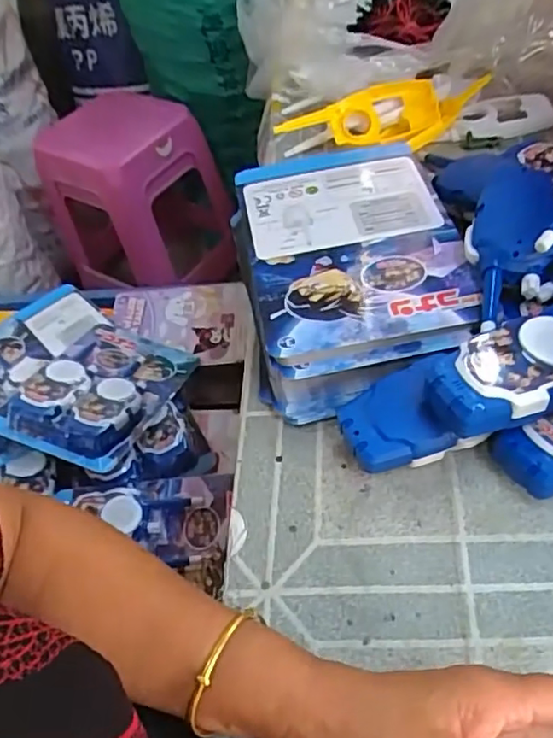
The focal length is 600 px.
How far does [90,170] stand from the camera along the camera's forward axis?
4.432 ft

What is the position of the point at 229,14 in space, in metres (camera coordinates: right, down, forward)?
(-0.091, -0.725, 1.311)

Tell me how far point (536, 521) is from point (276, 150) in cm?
51.7

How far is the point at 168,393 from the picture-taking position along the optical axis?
33.52 inches

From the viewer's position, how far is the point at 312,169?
0.585 meters

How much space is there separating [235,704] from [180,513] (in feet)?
1.476

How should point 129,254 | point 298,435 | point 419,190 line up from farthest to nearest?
point 129,254
point 419,190
point 298,435

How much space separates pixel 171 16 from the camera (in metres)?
1.320

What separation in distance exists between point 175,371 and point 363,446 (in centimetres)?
53.0

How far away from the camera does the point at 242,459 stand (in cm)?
42.6

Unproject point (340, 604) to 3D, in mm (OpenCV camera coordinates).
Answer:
(37, 139, 340)

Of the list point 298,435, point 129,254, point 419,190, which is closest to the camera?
point 298,435

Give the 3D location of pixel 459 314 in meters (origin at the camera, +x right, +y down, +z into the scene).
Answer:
(0.132, -0.039, 0.425)

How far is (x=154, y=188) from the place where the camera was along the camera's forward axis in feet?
4.424

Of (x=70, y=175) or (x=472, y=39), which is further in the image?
(x=70, y=175)

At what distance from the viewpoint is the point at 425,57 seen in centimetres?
68.6

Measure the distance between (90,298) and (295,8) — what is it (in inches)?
21.60

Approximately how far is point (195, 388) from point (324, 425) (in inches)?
20.42

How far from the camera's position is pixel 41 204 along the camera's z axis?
1.591 metres

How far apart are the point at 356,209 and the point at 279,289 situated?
11.8 cm

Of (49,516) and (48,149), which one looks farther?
(48,149)

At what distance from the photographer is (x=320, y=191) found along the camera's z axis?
551 mm

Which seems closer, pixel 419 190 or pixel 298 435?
pixel 298 435
